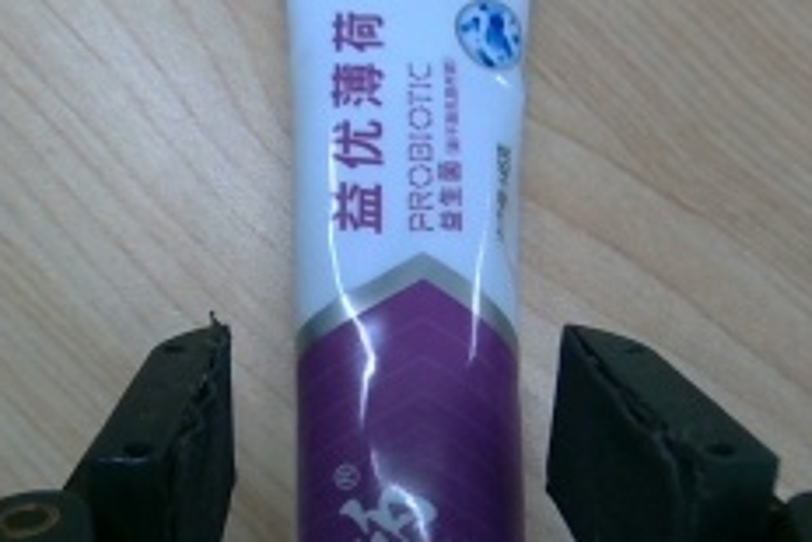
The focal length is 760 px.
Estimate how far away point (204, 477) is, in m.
0.083
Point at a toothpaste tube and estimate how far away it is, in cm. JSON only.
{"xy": [407, 12], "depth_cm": 12.9}
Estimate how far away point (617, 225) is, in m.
0.135
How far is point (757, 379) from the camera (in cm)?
13.1
